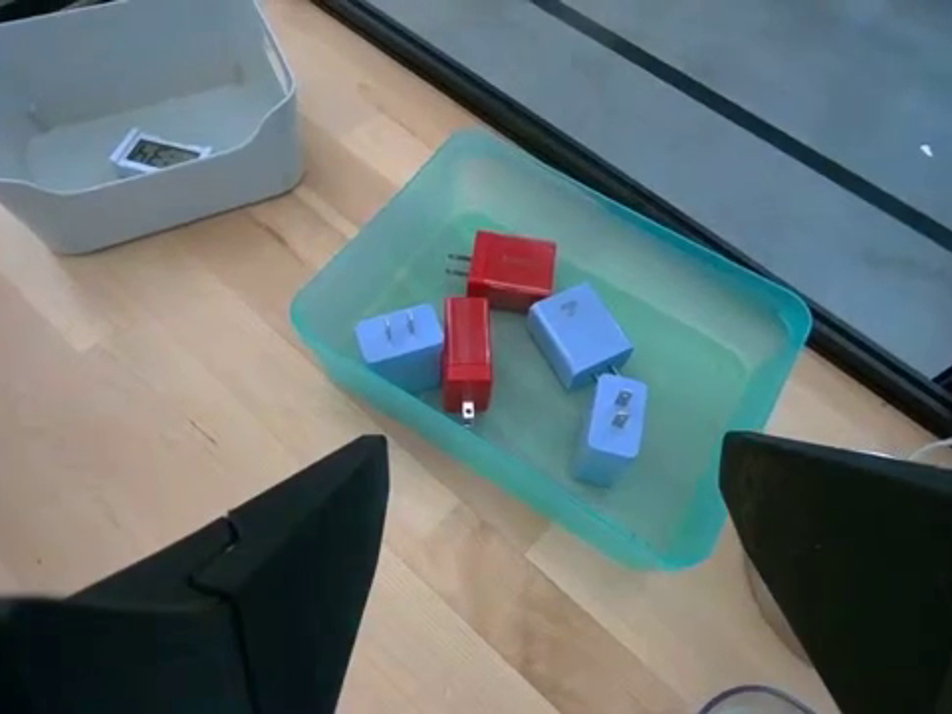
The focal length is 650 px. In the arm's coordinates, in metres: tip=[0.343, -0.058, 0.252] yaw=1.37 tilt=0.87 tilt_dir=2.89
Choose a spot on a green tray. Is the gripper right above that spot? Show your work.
Green tray: pixel (724, 316)
Where the gripper would land: (493, 632)
Offset right in the picture ≈ 0.150 m
Offset up in the picture ≈ 0.194 m
Picture right, in the arm's axes = (cos(yaw), sin(yaw)) = (cos(1.37), sin(1.37)) = (0.199, 0.980)
Picture up, in the arm's axes = (-sin(yaw), cos(yaw)) = (-0.980, 0.199)
Move = offset right × picture right + offset up × picture up = 0.150 × (0.199, 0.980) + 0.194 × (-0.980, 0.199) = (-0.160, 0.186) m
Goal = tip + move = (0.343, -0.058) + (-0.160, 0.186) = (0.183, 0.128) m
Length of the move = √((-0.160)² + 0.186²) = 0.245 m
Lined up (within 0.02 m)? 0.245 ≥ 0.02, so no
